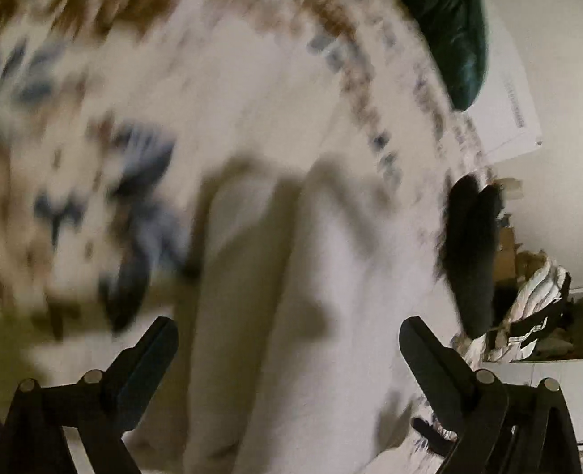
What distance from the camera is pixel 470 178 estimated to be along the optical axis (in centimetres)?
51.1

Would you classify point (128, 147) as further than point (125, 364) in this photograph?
Yes

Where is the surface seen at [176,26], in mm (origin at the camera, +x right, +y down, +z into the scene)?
(-87, -161, 149)

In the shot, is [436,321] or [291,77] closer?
[291,77]

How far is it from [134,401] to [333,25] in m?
0.432

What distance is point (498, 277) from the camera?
1706 mm

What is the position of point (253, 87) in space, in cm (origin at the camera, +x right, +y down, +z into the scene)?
(-3.0, -12.0, 19.6)

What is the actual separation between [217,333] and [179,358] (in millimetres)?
29

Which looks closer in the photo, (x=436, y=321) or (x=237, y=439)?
(x=237, y=439)

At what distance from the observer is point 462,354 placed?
1.716ft

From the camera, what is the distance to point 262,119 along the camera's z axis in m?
0.200

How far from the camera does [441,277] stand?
42.9 centimetres

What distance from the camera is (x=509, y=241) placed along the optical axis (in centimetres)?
157.0

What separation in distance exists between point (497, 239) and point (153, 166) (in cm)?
55.4

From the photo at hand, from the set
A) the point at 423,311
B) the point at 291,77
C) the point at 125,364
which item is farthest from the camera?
the point at 423,311

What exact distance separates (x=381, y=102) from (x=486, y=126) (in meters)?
1.492

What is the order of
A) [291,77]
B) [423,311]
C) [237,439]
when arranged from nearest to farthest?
1. [237,439]
2. [291,77]
3. [423,311]

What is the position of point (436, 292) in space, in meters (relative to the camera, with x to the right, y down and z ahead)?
(0.243, 0.092, 0.408)

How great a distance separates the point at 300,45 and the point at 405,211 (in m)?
0.250

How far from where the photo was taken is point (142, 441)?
0.367ft

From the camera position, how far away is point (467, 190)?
49.3 centimetres

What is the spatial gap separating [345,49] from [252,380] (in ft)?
1.267

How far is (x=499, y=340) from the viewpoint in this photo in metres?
1.453
